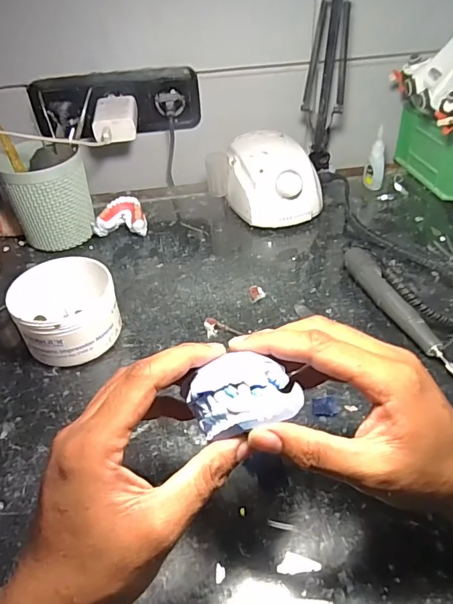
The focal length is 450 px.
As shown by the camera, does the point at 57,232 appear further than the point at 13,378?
Yes

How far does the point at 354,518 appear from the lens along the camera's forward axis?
1.005 ft

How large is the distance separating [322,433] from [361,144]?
1.913 feet

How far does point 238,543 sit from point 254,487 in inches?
1.53

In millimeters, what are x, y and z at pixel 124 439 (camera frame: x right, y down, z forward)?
(-48, 65, 214)

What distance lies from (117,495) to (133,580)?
0.038 metres

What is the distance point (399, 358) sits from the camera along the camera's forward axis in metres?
0.243

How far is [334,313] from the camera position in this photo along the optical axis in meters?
0.457

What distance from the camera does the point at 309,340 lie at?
24.0cm

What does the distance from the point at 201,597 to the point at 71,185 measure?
428 mm

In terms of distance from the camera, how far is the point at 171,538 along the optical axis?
0.211m

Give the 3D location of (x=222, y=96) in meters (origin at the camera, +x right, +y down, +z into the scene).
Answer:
(-0.005, -0.288, 0.634)

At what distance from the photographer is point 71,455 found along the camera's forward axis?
20.6cm

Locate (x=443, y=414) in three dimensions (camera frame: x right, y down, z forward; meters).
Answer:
(0.113, 0.059, 0.236)

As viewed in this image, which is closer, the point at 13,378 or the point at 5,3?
the point at 13,378

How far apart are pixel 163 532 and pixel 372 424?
118mm

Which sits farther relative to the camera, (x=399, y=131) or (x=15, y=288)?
(x=399, y=131)

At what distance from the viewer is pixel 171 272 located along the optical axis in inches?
20.47

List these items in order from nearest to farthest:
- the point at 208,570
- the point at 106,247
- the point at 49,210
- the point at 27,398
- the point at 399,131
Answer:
1. the point at 208,570
2. the point at 27,398
3. the point at 49,210
4. the point at 106,247
5. the point at 399,131

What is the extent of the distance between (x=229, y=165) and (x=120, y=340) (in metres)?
0.282

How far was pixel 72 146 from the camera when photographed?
51.6 cm

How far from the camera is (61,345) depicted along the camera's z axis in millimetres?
394

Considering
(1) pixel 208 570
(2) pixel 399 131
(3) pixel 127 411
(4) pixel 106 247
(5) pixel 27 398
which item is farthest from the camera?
(2) pixel 399 131
